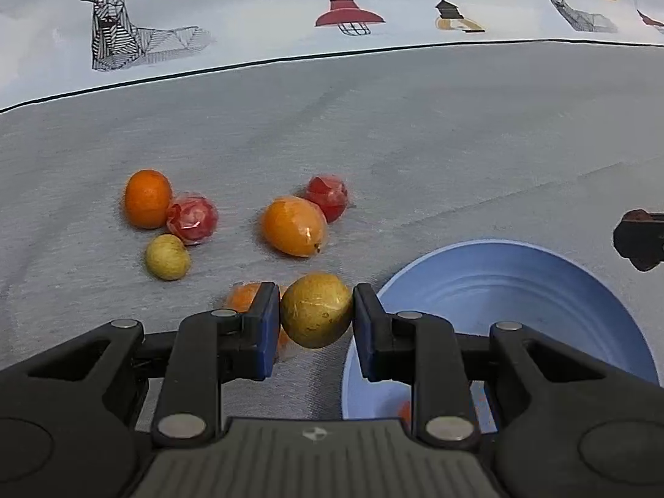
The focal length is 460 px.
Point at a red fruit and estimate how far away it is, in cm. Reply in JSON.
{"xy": [190, 217], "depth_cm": 27.0}
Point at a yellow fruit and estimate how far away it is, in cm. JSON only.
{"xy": [166, 256], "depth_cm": 25.5}
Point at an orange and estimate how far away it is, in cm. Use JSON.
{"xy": [149, 190], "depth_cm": 27.0}
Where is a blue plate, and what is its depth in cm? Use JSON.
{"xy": [476, 283], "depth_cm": 27.4}
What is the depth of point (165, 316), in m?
0.25
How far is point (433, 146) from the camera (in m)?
0.37
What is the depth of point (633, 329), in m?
0.24
